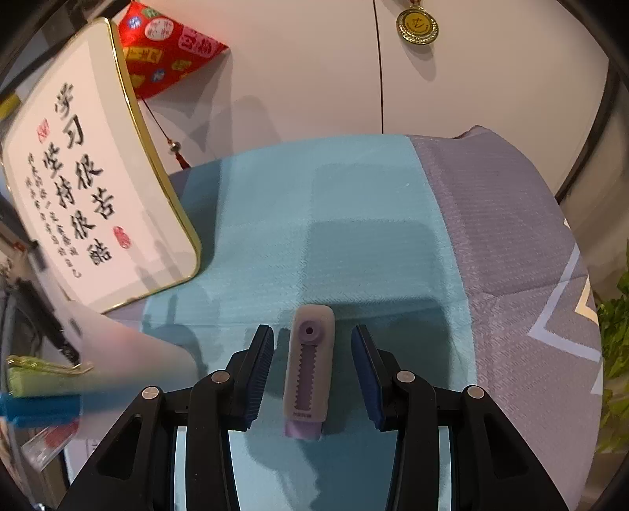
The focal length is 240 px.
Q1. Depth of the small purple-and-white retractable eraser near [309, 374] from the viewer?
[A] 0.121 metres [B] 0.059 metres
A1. [A] 0.121 metres

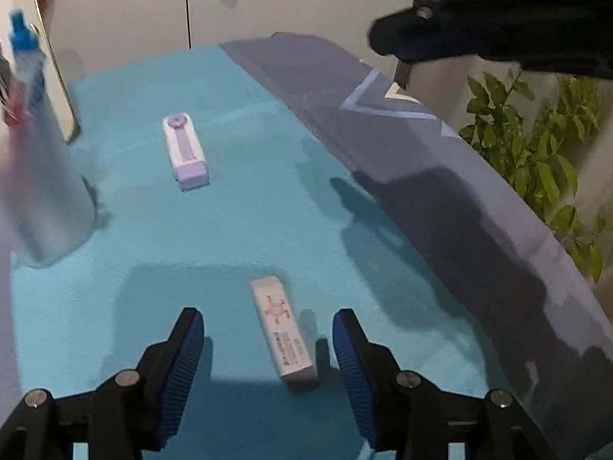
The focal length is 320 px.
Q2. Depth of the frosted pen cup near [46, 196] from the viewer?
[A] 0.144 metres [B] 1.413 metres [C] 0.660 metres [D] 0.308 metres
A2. [A] 0.144 metres

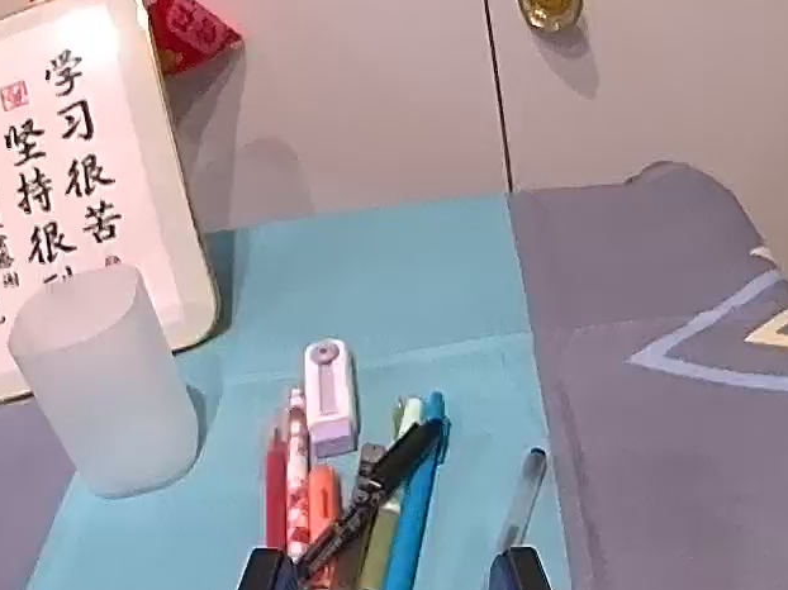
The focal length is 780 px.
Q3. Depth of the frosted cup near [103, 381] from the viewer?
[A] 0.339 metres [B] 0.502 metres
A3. [A] 0.339 metres

